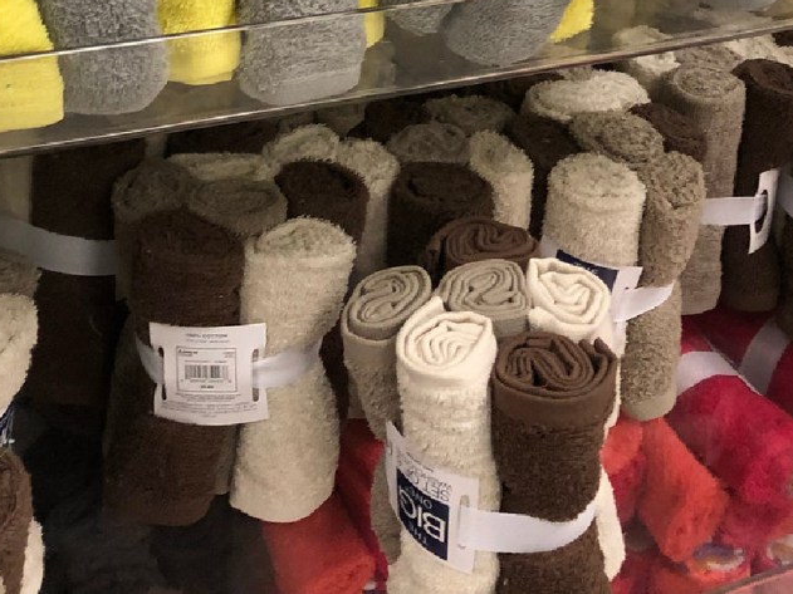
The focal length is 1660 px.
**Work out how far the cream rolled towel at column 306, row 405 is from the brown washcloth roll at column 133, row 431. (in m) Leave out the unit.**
0.083

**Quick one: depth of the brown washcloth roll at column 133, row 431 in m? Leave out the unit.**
0.801

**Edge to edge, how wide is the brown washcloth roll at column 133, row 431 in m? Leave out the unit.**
0.059

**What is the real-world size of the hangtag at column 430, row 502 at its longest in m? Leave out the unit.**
0.075

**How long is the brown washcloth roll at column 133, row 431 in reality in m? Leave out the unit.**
0.151

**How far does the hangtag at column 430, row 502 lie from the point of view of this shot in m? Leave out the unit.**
0.736

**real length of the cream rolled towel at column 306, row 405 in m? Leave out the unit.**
0.147

